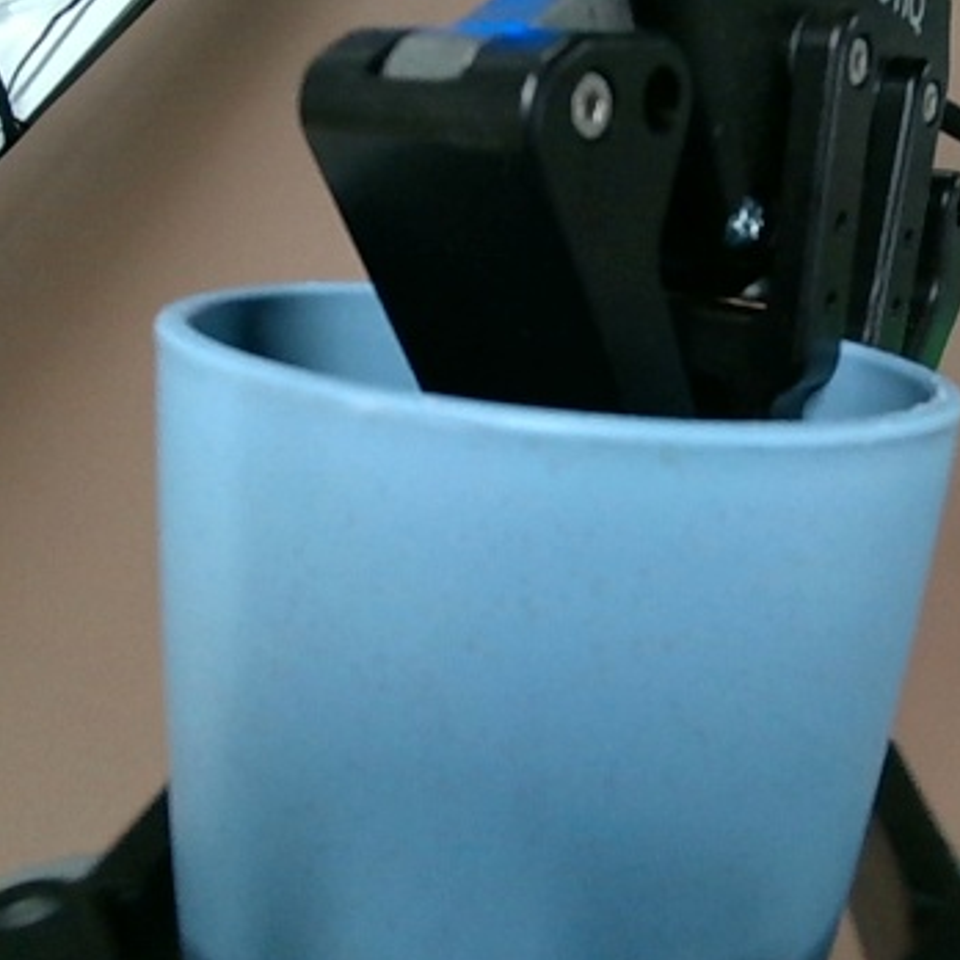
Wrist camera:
| the light-blue cup range from camera (millimeters) | 84 |
| EE vertical move in image to aim at the light-blue cup | up |
